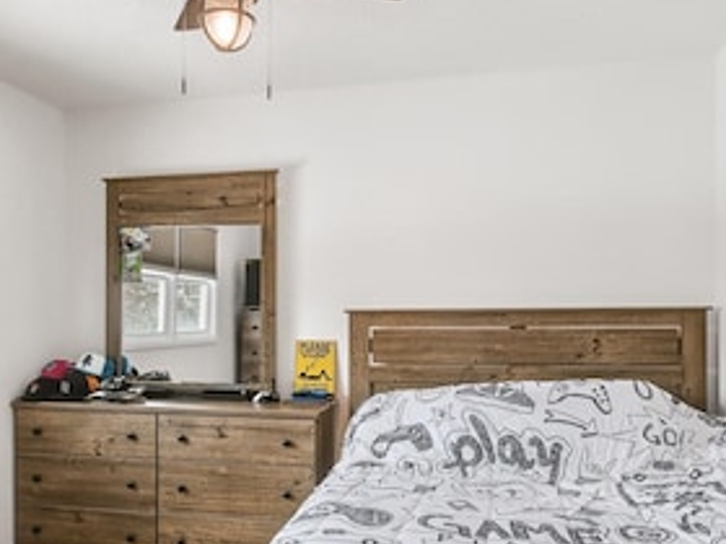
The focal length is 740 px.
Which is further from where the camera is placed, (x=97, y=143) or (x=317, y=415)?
(x=97, y=143)

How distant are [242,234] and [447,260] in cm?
107

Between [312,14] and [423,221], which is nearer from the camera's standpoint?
[312,14]

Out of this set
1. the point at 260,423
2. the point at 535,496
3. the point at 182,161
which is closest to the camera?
the point at 535,496

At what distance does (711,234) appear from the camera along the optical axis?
3546mm

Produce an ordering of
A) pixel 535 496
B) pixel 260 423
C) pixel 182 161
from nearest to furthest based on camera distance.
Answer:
1. pixel 535 496
2. pixel 260 423
3. pixel 182 161

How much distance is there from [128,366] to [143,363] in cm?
9

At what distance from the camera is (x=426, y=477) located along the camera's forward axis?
104 inches

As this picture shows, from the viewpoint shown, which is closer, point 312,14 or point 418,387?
point 312,14

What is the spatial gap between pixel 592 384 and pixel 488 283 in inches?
29.6

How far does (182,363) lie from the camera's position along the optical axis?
12.7ft

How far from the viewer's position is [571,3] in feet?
9.55

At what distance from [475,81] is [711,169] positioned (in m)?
1.15

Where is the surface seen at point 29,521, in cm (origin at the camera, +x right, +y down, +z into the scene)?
(-167, 125, 347)

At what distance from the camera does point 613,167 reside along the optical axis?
11.9 feet

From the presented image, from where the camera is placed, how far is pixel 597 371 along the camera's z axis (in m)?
3.49

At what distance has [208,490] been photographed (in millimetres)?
3340

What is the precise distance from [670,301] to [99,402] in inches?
108

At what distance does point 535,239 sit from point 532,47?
874 mm

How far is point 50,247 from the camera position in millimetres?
3899

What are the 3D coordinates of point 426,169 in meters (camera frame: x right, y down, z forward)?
(0.30, -0.50, 3.75)

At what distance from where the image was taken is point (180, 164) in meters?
3.95

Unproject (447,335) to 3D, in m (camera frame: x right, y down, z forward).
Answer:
(0.39, 0.31, 3.60)
